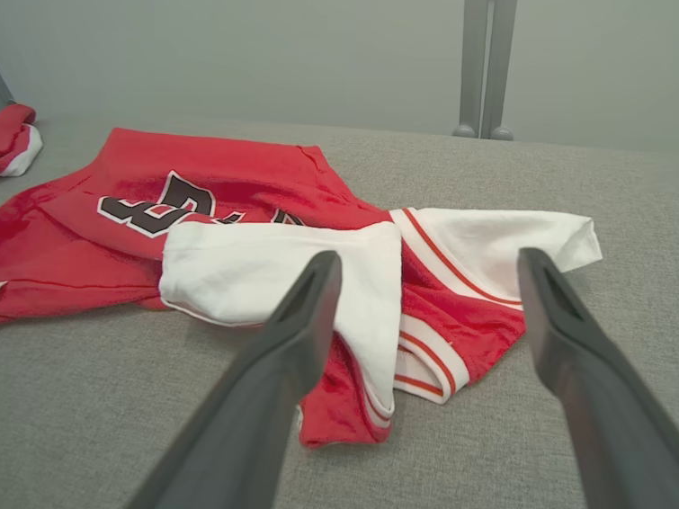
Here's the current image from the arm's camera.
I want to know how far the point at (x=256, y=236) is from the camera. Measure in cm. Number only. 26.9
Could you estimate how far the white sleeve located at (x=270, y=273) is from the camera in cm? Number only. 25.4
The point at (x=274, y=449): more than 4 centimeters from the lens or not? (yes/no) Yes.
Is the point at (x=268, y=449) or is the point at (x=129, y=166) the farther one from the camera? point at (x=129, y=166)
